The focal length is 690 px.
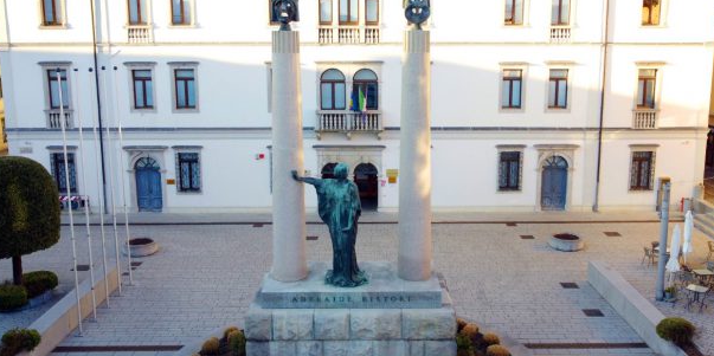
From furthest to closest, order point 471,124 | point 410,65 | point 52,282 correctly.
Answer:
1. point 471,124
2. point 52,282
3. point 410,65

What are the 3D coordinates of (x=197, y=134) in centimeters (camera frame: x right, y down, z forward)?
(-792, -217, 3406)

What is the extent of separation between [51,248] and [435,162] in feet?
59.3

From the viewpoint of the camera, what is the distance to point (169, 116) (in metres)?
33.9

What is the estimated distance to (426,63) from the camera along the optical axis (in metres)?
15.9

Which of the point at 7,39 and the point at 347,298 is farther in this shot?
the point at 7,39

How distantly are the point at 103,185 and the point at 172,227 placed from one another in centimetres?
466

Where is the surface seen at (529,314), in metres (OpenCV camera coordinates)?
(5.53, 4.36, 22.06)

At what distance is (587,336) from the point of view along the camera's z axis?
66.8ft

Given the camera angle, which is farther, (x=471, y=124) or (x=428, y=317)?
(x=471, y=124)

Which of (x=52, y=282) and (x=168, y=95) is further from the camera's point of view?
(x=168, y=95)

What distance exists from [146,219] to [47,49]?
31.0ft

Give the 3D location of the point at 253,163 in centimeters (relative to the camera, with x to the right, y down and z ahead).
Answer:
(-514, -71, 3433)

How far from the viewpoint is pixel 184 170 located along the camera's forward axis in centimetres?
3479

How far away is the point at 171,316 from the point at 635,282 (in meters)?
16.2

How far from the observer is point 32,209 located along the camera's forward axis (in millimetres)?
20983

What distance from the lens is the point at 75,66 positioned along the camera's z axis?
33143mm

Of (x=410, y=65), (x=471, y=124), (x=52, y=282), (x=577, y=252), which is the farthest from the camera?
(x=471, y=124)

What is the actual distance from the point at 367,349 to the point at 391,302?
126 cm

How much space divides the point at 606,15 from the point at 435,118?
31.2 ft

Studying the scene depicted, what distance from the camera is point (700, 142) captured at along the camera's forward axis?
3450 cm

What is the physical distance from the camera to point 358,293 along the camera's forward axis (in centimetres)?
1613

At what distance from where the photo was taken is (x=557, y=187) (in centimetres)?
3503
